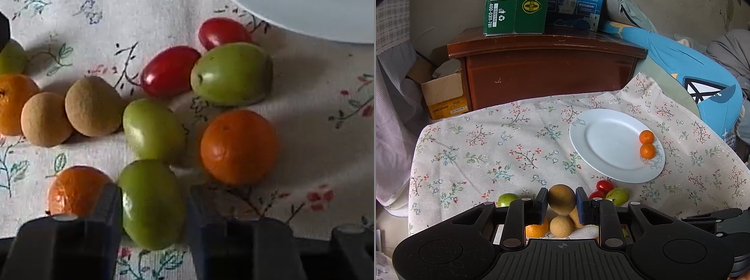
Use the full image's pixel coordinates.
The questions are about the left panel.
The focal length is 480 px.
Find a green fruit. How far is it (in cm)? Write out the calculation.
Position in the image: (153, 202)
Endpoints: (148, 159), (158, 249)
Apparent size = sqrt((158 - 148)^2 + (249 - 159)^2) = 91 px
Physical size: about 3.0 cm
Distance from the camera = focal length * physical size / apparent size = 480 * 3.0 / 91 = 15.8 cm
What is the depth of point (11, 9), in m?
0.335
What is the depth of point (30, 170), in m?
0.240
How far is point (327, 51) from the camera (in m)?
0.203
